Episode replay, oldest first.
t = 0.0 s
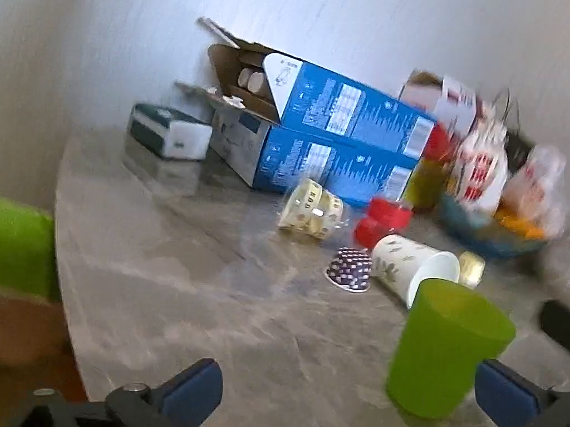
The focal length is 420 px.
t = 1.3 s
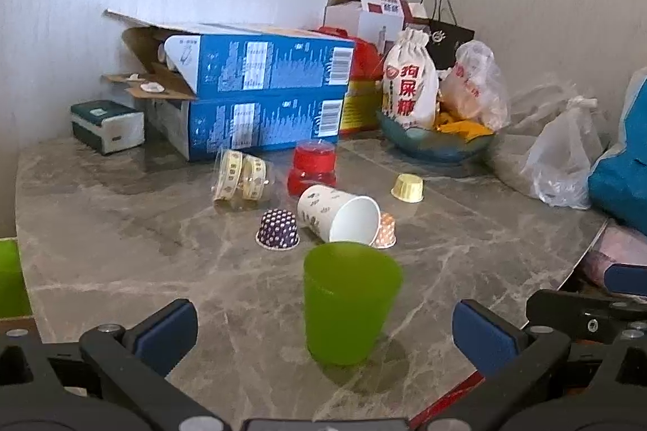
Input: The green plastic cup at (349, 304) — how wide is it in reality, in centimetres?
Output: About 6.6 centimetres across.
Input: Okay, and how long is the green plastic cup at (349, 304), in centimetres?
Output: Probably 10.2 centimetres.
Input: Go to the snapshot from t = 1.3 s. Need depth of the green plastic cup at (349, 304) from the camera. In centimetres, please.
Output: 28.6 centimetres.
